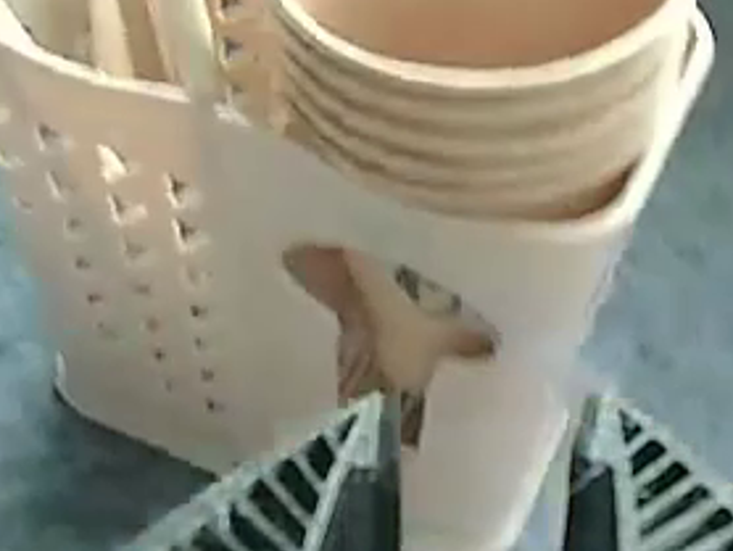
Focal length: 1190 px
Question: Range to the spot at pixel [618, 378]? No need to be exact. Write numbers in words.
Answer: three hundred sixty-two millimetres

Question: What's the distance to the spot at pixel [396, 362] from the camera position? No need to be exact. Write numbers in words.
Answer: two hundred fifty-five millimetres

Question: Tell me the distance from the viewpoint to the spot at pixel [138, 296]. No need to be exact. Write numbers in words.
Answer: two hundred eighty-one millimetres

Question: Now find how far the spot at pixel [138, 296] is from the spot at pixel [206, 75]. No need to be exact. Write numbers in words.
Answer: eighty-seven millimetres

Question: Calculate the distance from the spot at pixel [344, 185] to the spot at pixel [618, 378]. No need to be exact. Write numbers in words.
Answer: one hundred seventy-nine millimetres

Question: Measure the straight-line distance from the spot at pixel [626, 56] to the spot at pixel [410, 278]. No need to be exact. Write numbers in words.
Answer: sixty-seven millimetres

